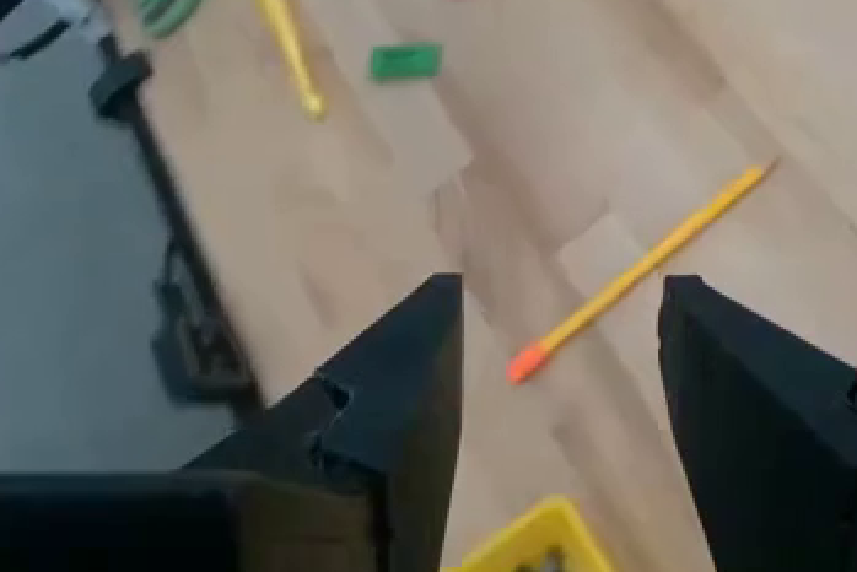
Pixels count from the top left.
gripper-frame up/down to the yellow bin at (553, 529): Down: 23.6 centimetres.
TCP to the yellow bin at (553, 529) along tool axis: 19.8 centimetres.
